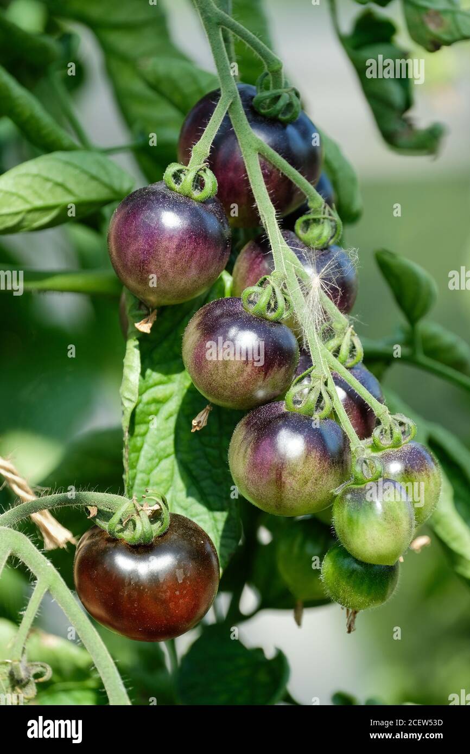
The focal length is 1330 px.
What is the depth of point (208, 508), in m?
0.442
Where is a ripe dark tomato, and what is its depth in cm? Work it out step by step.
Pixel: (148, 580)
Edge pixels: (76, 586), (218, 575)
Apparent size = sqrt((218 - 76)^2 + (586 - 575)^2) = 142 px
Physical size ≈ 4.2 cm
Distance = focal length * physical size / apparent size = 1330 * 4.2 / 142 = 39.3 cm
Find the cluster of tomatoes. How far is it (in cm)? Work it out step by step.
Pixel: (252, 378)
Edge pixels: (214, 96), (301, 597)
Apparent size = sqrt((301 - 214)^2 + (597 - 96)^2) = 508 px
Physical size ≈ 15.1 cm
Distance = focal length * physical size / apparent size = 1330 * 15.1 / 508 = 39.5 cm
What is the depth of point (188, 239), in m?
0.399
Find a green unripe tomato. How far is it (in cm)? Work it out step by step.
Pixel: (374, 521)
Edge pixels: (360, 485), (392, 564)
Apparent size = sqrt((392 - 360)^2 + (564 - 485)^2) = 85 px
Physical size ≈ 2.4 cm
Distance = focal length * physical size / apparent size = 1330 * 2.4 / 85 = 37.6 cm
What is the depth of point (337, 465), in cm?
38.6
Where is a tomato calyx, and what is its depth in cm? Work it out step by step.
Pixel: (137, 519)
Edge pixels: (97, 525), (169, 512)
Apparent size = sqrt((169 - 97)^2 + (525 - 512)^2) = 73 px
Physical size ≈ 2.1 cm
Distance = focal length * physical size / apparent size = 1330 * 2.1 / 73 = 38.3 cm
